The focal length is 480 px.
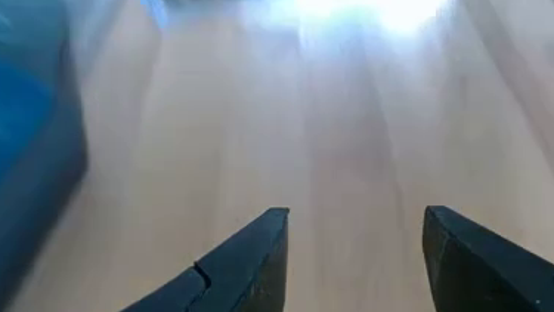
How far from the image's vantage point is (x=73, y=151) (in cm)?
23.9

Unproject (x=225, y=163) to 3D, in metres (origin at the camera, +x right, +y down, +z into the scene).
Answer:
(-0.028, 0.004, 0.262)

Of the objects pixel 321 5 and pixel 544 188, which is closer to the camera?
pixel 544 188

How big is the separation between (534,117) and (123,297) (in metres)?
0.269

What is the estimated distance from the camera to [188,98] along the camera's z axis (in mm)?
293

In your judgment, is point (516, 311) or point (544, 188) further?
point (544, 188)

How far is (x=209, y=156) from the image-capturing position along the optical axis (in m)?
0.265

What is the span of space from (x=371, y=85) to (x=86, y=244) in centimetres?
19.7

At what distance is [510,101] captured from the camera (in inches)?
12.46

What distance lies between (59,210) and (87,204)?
0.041ft

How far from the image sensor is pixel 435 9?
1.268 feet

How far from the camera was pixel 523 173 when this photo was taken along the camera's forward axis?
0.896 ft

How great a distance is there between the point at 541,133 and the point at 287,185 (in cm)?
17.2

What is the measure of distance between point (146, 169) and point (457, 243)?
199 mm

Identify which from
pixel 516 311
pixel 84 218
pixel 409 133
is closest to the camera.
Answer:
pixel 516 311

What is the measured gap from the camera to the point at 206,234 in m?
0.232

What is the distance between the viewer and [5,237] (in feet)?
0.630

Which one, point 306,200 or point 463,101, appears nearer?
point 306,200

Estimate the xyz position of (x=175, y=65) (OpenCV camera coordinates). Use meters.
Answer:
(-0.066, -0.059, 0.313)

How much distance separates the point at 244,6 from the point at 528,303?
33.8cm

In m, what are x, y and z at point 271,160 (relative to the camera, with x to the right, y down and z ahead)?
(-0.003, 0.002, 0.265)

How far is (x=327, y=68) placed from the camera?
1.063 ft

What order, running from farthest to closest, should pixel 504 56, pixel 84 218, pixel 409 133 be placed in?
pixel 504 56, pixel 409 133, pixel 84 218
